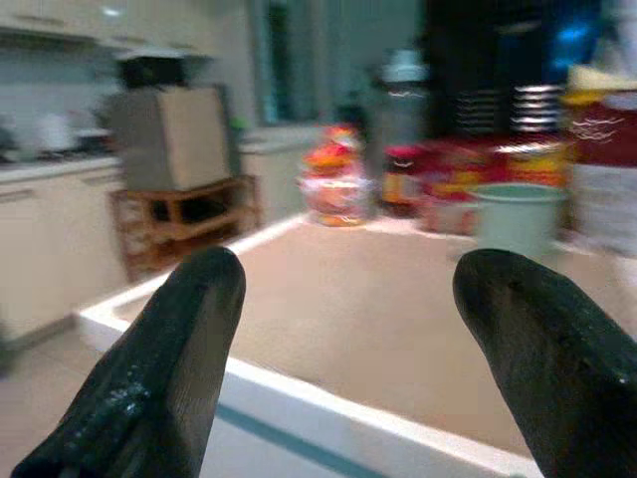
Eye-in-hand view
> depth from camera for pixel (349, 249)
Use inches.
21 in.
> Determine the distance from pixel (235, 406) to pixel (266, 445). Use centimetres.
4 cm.
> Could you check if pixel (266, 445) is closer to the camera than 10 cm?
No.
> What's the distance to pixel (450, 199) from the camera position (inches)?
22 in.
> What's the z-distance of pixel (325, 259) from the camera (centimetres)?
50 cm.
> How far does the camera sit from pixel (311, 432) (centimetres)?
28 cm.
